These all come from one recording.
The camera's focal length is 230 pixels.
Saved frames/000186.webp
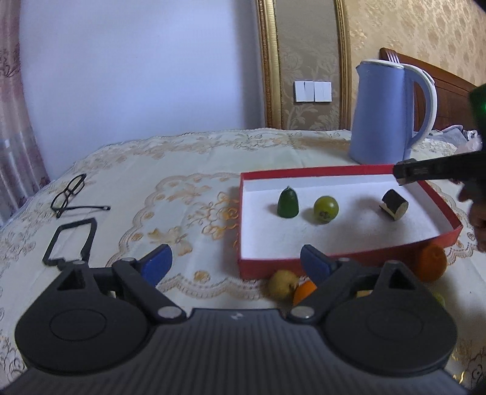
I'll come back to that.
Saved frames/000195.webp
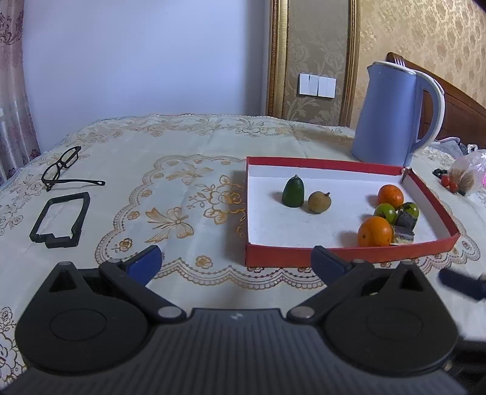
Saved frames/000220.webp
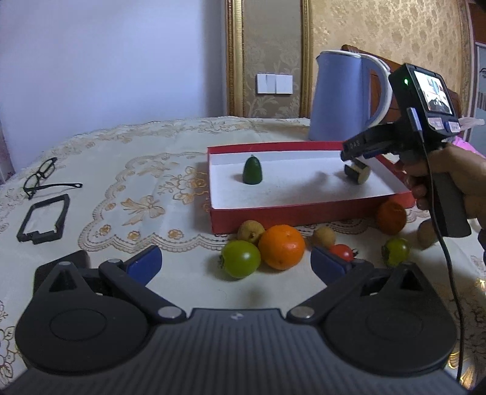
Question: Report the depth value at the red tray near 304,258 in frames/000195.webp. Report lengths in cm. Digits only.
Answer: 20.6

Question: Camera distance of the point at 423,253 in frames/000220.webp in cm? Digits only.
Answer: 19.8

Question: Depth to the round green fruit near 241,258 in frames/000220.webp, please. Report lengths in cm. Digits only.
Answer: 18.7

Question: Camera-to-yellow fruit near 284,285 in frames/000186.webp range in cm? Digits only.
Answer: 19.1

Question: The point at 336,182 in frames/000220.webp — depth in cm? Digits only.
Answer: 34.1

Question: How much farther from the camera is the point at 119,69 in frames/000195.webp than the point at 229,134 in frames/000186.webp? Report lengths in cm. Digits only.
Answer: 11.0

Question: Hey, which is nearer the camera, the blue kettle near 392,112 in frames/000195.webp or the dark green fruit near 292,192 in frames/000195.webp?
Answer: dark green fruit

